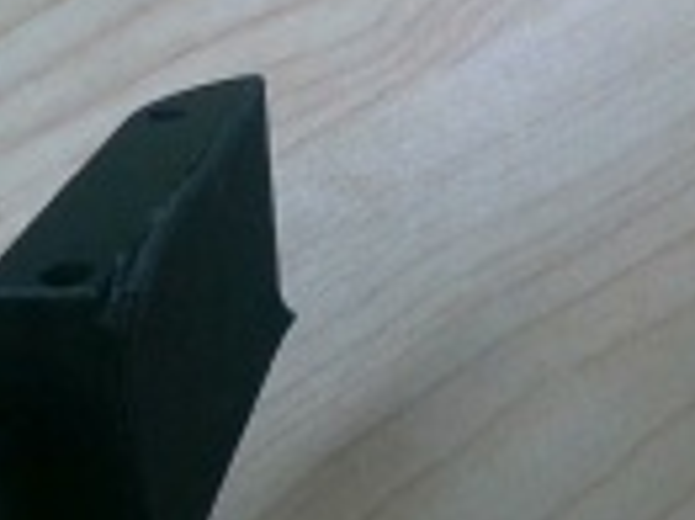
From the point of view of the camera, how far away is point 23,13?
5.71 inches

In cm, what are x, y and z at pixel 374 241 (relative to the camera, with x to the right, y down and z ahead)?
(0.3, -0.2, 12.8)

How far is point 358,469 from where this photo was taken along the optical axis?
11.8 cm

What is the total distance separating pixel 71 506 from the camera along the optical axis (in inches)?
3.13

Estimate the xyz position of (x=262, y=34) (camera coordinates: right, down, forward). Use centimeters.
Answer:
(-1.0, -2.8, 14.1)

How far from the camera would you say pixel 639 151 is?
12.9cm

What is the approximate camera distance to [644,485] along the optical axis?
11.4cm

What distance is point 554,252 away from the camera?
0.125m

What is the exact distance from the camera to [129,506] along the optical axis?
0.079 metres

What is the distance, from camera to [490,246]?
12.6cm

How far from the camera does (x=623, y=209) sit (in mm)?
126
